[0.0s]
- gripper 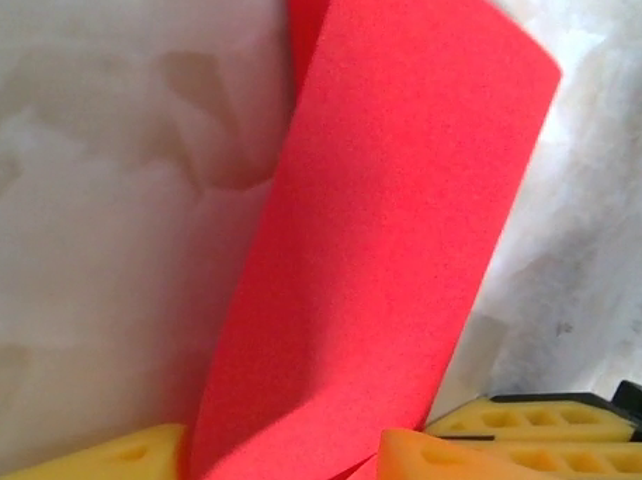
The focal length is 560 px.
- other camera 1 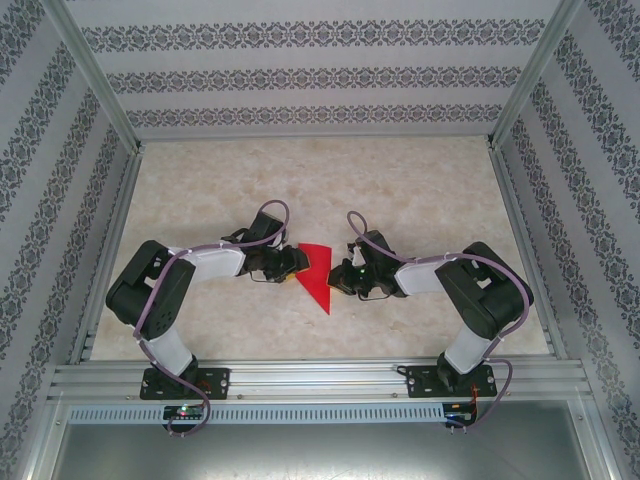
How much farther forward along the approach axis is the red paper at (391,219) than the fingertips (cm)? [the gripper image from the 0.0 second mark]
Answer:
2.6
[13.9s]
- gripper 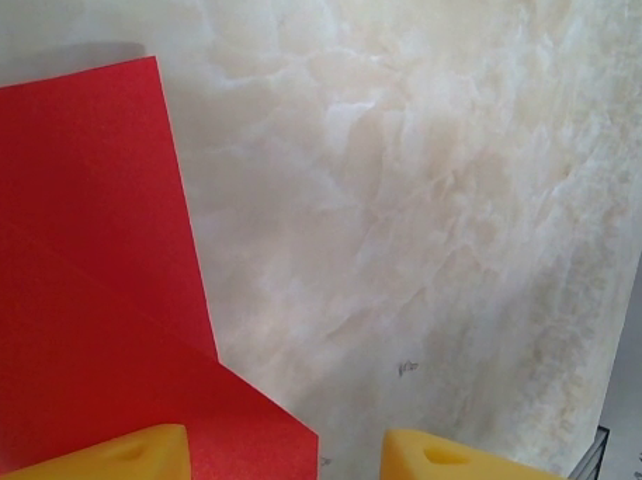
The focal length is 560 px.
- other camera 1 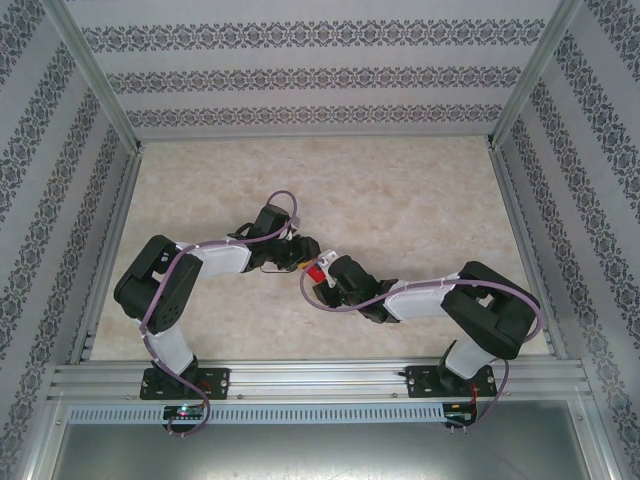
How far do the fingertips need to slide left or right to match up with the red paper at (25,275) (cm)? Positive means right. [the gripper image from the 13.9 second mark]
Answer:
-3.9
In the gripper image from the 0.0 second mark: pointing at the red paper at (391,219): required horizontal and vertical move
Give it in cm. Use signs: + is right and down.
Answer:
[1.9, -3.2]
